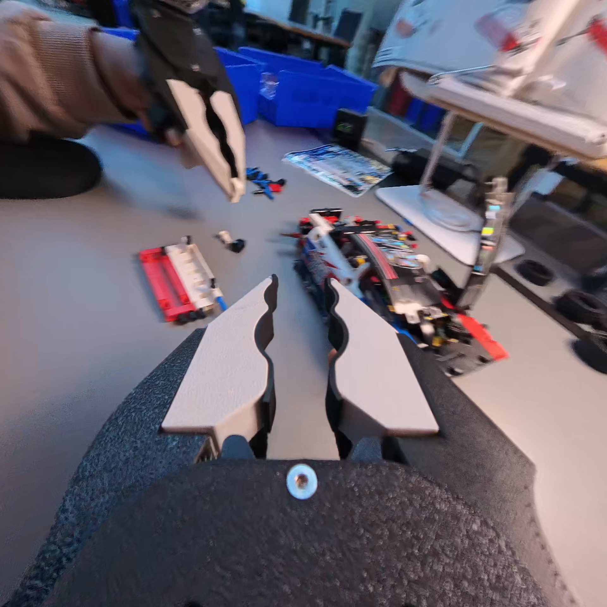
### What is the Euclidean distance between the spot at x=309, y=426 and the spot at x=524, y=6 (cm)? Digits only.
46.6

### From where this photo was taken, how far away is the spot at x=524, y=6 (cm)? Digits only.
26.7

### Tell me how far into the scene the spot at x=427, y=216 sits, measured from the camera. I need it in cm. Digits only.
43.0

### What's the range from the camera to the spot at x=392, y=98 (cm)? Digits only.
432.9

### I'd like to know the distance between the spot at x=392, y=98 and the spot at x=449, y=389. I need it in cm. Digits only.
571.3

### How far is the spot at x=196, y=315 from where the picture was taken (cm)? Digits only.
21.5

